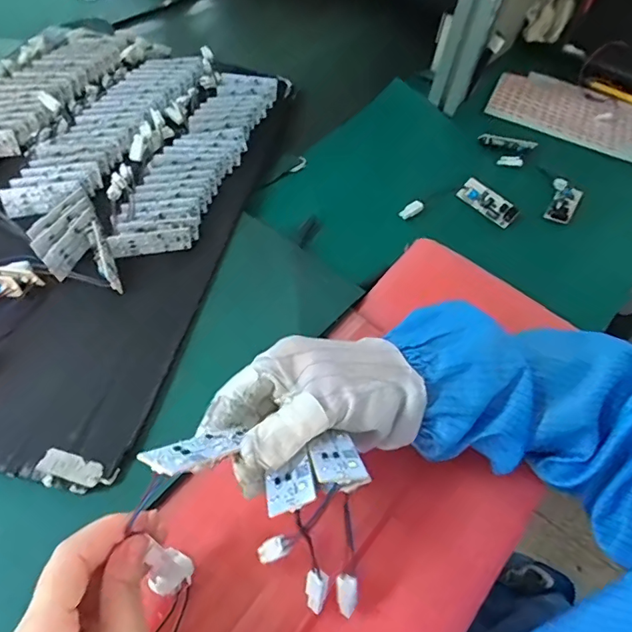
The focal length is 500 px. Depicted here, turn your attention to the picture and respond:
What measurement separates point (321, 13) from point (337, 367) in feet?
2.39

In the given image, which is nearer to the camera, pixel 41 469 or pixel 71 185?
pixel 41 469

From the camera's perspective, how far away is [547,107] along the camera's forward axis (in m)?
0.66

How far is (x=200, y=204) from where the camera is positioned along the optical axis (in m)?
0.45

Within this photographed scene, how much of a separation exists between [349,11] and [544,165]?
403 mm

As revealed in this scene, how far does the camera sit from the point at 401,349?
30.8cm

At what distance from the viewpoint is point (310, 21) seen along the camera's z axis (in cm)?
82.3

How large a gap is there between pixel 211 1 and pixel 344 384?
0.82 m

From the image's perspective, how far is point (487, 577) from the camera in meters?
0.32

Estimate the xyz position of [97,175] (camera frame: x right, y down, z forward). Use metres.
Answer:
(-0.203, -0.130, 0.458)

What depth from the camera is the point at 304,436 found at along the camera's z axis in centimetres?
25.0

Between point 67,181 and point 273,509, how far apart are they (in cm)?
35.4

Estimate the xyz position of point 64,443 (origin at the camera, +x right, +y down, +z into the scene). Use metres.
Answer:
(-0.164, 0.083, 0.322)

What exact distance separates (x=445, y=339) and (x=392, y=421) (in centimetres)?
6.7

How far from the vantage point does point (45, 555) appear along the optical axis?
0.29 meters

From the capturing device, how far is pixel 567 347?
1.183 feet

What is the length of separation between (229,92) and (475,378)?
1.446 ft

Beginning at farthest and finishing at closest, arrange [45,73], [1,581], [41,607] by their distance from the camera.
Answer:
[45,73] > [1,581] > [41,607]

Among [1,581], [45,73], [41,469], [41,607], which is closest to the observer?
[41,607]

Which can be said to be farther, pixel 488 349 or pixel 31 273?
pixel 31 273

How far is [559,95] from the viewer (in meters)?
0.69

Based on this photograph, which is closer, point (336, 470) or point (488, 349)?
point (336, 470)

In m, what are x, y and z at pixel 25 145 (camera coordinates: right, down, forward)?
(-0.283, -0.166, 0.480)
